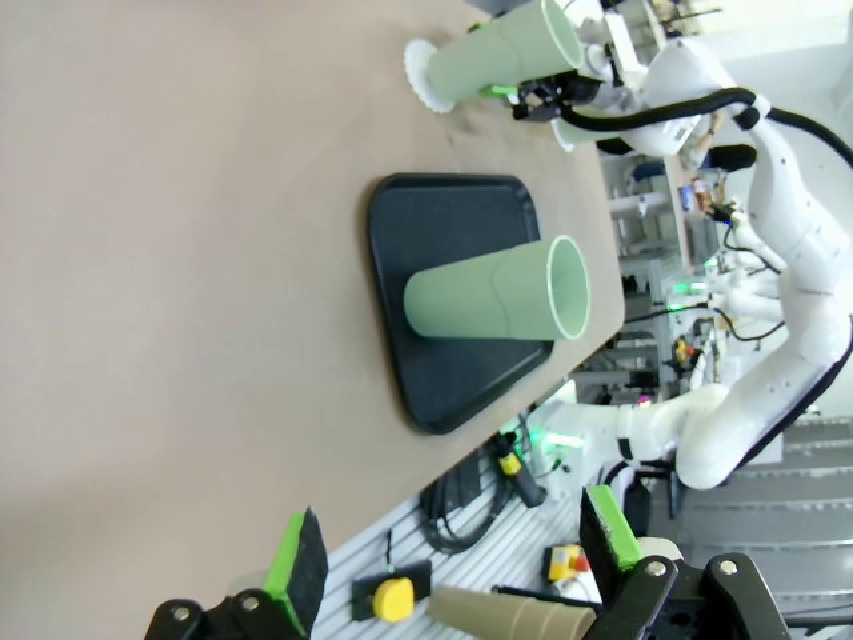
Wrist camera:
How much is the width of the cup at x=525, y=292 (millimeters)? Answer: 71mm.
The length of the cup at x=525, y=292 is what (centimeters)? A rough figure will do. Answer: 17cm.
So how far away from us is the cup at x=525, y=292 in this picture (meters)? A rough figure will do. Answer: 0.37m.
